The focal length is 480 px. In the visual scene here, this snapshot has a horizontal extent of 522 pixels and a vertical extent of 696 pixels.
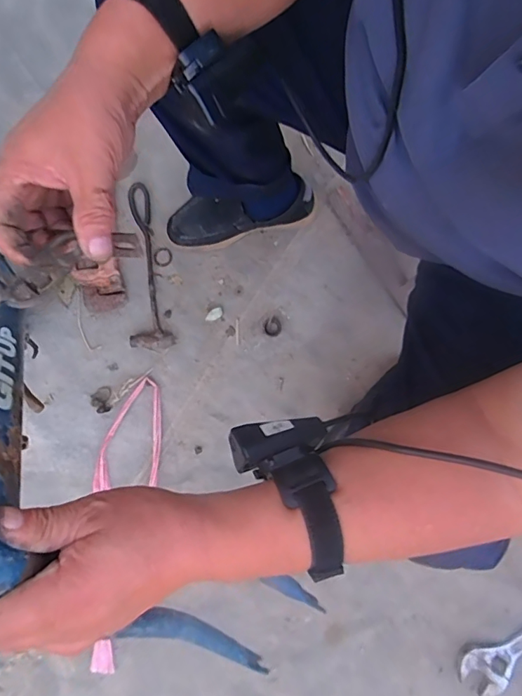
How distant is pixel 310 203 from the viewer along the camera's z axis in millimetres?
815

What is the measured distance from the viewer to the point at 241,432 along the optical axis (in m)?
0.361

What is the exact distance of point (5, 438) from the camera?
1.191 feet

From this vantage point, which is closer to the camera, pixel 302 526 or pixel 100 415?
pixel 302 526

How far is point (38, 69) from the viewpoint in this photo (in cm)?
88.8

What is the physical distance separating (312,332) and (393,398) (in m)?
0.395

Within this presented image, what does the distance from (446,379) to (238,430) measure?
20.3 cm

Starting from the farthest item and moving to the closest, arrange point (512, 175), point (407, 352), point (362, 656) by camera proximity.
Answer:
point (362, 656) > point (407, 352) > point (512, 175)

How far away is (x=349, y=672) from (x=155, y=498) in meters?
0.679

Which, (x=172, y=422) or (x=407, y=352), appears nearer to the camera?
(x=407, y=352)

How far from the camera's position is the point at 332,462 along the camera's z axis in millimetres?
329

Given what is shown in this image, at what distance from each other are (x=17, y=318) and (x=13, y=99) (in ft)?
1.696

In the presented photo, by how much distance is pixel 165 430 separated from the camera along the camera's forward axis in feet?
2.715

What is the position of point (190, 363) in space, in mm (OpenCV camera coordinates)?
(-124, 26, 840)

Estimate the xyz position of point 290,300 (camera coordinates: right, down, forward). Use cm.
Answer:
(5.1, -8.4, 84.8)

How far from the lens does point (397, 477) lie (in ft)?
1.000

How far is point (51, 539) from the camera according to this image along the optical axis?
27.8cm

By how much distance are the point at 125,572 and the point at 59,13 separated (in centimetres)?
102.5

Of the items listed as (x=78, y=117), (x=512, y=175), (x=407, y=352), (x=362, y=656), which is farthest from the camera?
(x=362, y=656)

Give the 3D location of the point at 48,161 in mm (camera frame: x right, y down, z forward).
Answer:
(-131, -115, 292)

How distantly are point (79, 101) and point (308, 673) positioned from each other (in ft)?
2.798

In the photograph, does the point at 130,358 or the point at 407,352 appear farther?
the point at 130,358

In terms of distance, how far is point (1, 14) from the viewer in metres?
0.878
